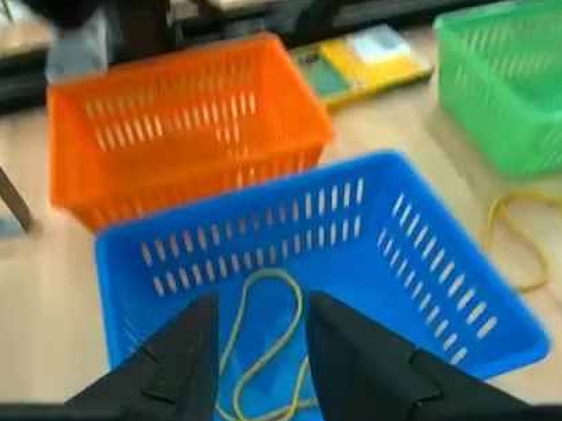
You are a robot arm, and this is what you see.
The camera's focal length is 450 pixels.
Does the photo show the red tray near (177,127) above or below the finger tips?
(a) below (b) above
b
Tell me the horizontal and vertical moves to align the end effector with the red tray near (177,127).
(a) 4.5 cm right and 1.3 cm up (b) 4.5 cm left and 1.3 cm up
b
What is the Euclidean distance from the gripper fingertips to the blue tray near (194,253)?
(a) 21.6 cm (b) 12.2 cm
b
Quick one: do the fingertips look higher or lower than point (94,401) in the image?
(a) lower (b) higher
b
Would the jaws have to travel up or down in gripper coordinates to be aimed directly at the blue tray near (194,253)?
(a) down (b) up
a
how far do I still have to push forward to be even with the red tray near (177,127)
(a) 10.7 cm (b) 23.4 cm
b
